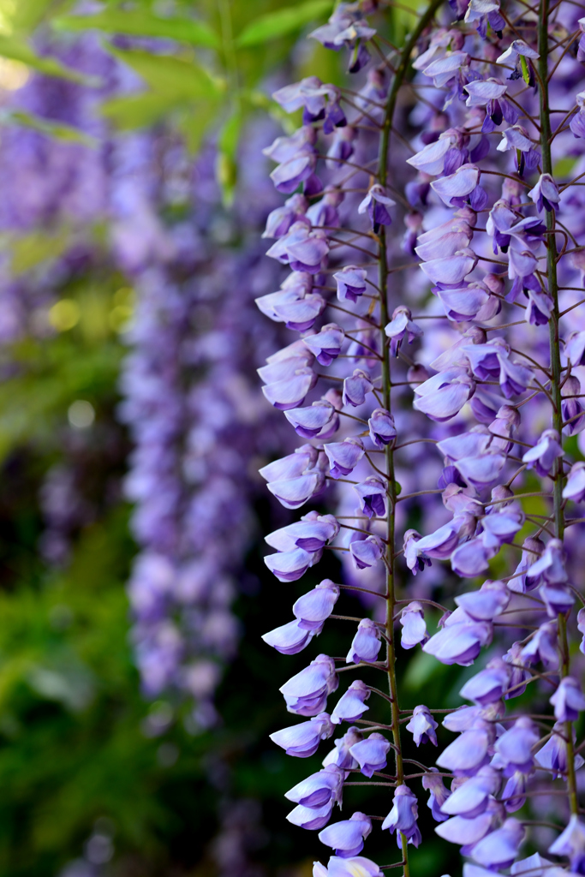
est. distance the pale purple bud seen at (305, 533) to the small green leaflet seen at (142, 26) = 23 centimetres
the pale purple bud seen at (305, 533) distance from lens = 32 centimetres
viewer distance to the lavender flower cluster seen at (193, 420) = 80 centimetres
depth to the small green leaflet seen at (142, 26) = 46 centimetres
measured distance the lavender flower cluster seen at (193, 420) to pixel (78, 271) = 32 centimetres
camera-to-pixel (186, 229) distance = 78 centimetres
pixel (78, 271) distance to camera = 107 centimetres
